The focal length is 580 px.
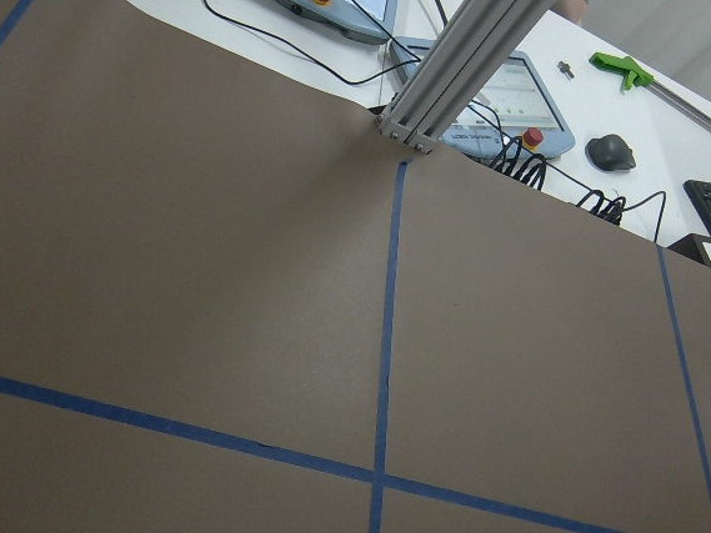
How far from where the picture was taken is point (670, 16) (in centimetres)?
245.2

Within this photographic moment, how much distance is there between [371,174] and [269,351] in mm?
242

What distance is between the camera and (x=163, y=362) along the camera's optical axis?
425 mm

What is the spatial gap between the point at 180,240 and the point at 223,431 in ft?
0.53

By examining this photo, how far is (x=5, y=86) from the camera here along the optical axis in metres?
0.48

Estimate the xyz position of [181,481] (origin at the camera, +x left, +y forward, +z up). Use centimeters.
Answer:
(11.8, 39.1, -14.6)

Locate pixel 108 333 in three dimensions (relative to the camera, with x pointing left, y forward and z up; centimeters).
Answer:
(18.0, 41.7, -4.9)

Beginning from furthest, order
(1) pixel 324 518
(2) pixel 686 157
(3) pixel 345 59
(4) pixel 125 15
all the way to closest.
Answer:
(2) pixel 686 157 → (3) pixel 345 59 → (4) pixel 125 15 → (1) pixel 324 518

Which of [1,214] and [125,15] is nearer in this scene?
[1,214]

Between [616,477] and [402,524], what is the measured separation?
24.8 centimetres

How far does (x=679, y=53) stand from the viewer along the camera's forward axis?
2.38 m

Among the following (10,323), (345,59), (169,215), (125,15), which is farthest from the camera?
(345,59)

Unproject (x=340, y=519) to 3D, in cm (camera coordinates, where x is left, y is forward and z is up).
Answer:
(1.1, 42.6, -18.8)

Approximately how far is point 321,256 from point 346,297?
46 millimetres

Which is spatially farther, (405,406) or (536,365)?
(536,365)

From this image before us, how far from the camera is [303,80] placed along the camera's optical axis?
2.651 ft

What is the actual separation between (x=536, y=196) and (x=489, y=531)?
0.41 m

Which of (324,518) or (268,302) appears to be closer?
(324,518)

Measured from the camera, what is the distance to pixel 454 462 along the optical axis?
0.49 m

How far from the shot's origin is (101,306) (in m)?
0.42

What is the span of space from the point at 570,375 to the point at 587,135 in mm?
619

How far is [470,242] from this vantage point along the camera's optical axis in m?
0.64

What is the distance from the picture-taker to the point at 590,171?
101.8 centimetres
